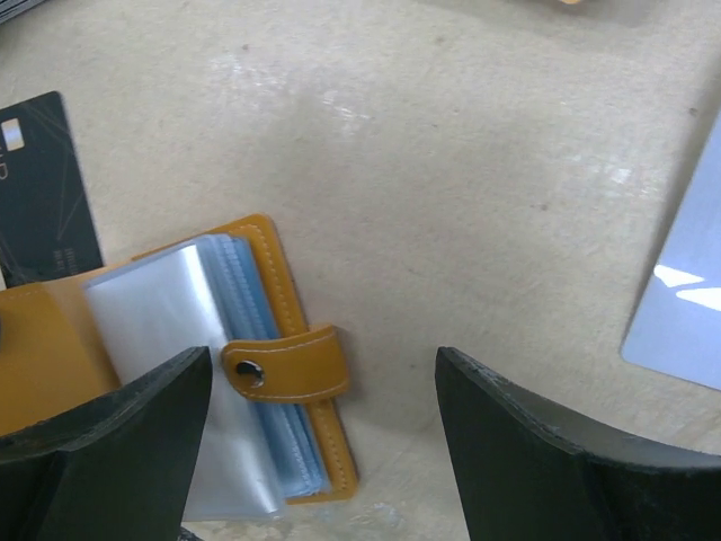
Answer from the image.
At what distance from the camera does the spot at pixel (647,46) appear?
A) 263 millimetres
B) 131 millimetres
B
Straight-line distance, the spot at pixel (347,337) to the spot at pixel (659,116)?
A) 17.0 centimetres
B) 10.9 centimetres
B
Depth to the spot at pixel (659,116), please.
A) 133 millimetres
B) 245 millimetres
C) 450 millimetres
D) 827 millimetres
A
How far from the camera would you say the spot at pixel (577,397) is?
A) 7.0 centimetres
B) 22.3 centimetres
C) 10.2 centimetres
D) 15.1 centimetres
D
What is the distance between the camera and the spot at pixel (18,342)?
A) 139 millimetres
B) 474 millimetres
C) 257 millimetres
A
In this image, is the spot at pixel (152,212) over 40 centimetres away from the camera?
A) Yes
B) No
B
